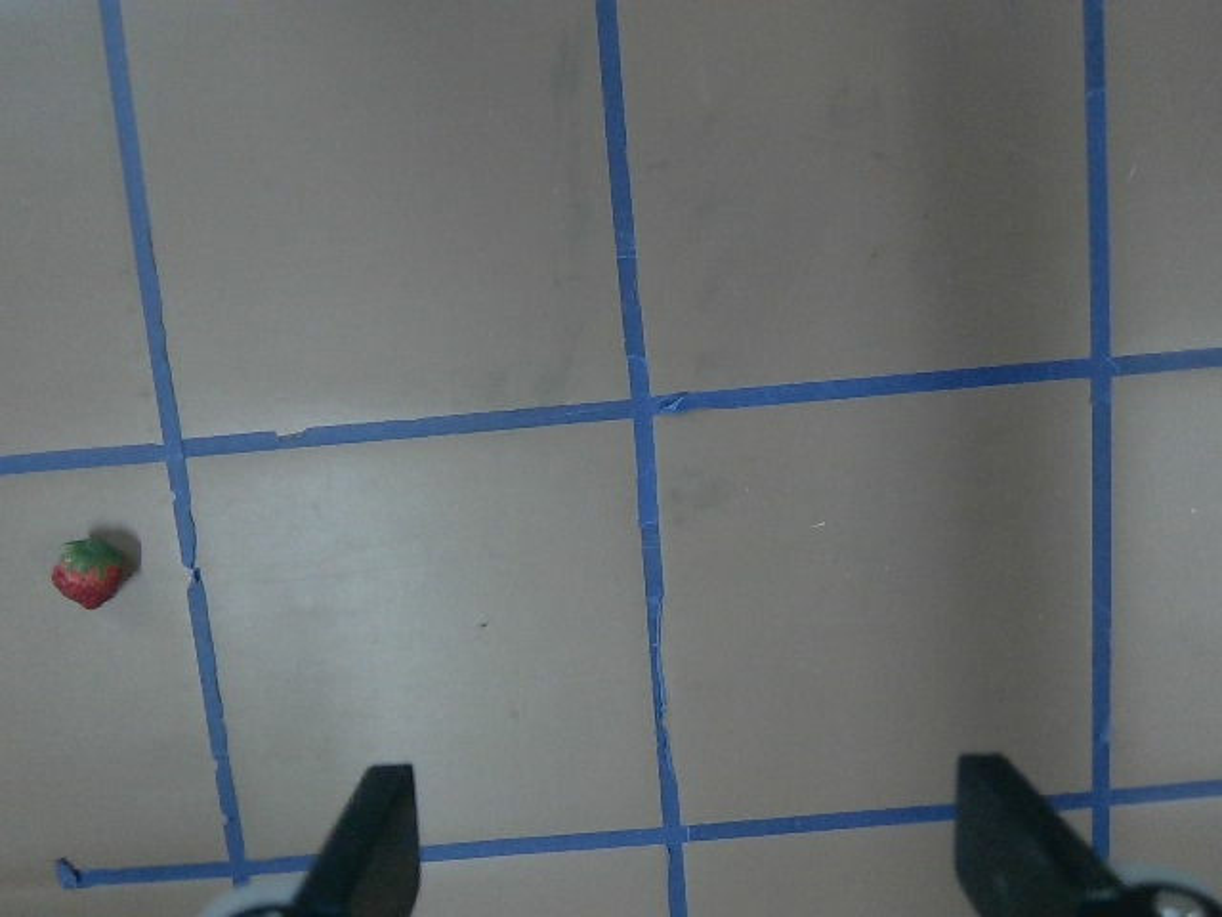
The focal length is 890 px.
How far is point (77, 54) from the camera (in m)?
0.436
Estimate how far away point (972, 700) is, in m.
0.478
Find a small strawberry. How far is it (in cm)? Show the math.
Location: (92, 574)
Endpoints: (61, 553), (119, 589)
Size in pixels = √((119 − 61)² + (589 − 553)²) = 68 px
True size ≈ 3.3 cm
Depth = focal length × true size ÷ size in pixels = 890 × 3.3 ÷ 68 = 43.2 cm
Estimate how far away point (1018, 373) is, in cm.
45.5
